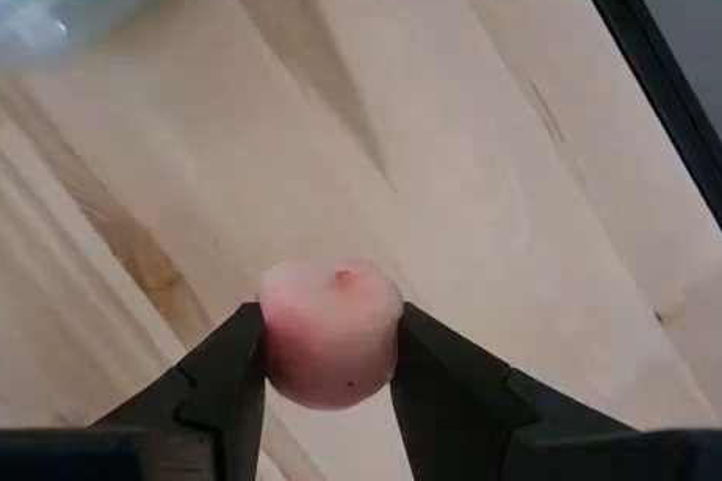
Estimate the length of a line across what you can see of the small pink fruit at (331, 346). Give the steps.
True size: about 2.9 cm
Opposite edges: (331, 265), (331, 409)
Size in the image = 409 - 265 = 144 px
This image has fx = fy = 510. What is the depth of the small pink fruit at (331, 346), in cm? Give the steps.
Distance = focal length * true size / size in the image = 510 * 2.9 / 144 = 10.3 cm
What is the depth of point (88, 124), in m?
0.196
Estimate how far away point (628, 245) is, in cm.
23.9
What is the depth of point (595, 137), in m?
0.236
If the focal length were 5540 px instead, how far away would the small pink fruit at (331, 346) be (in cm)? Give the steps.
Distance = focal length * true size / size in the image = 5540 * 2.9 / 144 = 111.6 cm
